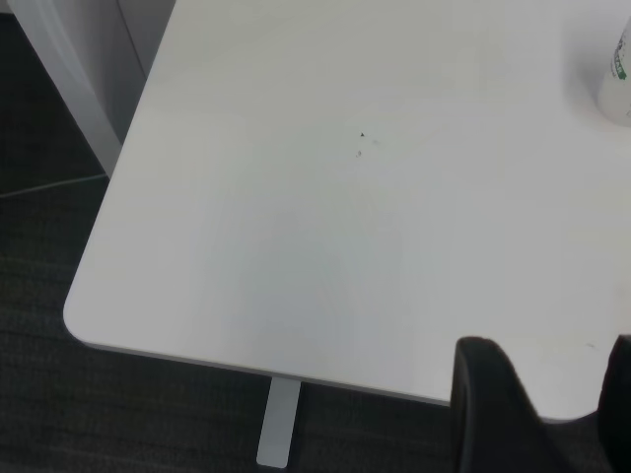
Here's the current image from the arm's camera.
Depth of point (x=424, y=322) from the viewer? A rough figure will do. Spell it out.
forty-nine centimetres
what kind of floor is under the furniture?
a dark floor with faint stripes
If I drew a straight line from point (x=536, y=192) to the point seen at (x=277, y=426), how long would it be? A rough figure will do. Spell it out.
ninety-seven centimetres
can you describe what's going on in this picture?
a mostly bare white table is seen from above, with a white cup-like object partly cut off at the right edge and a few small dark marks on the tabletop. black gripper fingers poke in at the bottom right. the floor around the table is dark, and there's a grey panel at the upper left.
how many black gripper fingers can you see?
there are two black gripper fingers.
